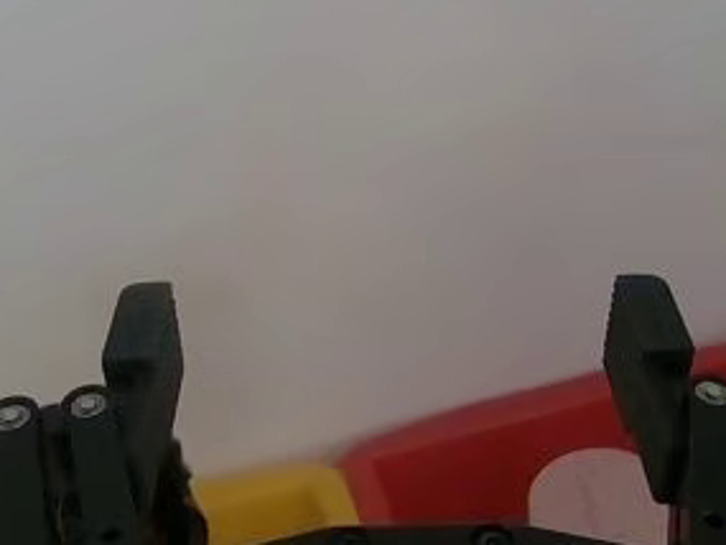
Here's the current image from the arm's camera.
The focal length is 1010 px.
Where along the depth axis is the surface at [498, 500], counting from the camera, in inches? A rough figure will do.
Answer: Around 15 inches
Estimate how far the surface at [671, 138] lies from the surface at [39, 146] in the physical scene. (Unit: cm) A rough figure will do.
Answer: Around 22 centimeters
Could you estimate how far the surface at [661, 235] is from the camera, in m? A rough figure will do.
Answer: Around 0.38 meters
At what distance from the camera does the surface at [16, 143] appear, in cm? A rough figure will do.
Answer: Around 28 centimeters
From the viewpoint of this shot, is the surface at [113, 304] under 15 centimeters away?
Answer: No
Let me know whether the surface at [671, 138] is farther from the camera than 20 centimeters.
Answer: Yes
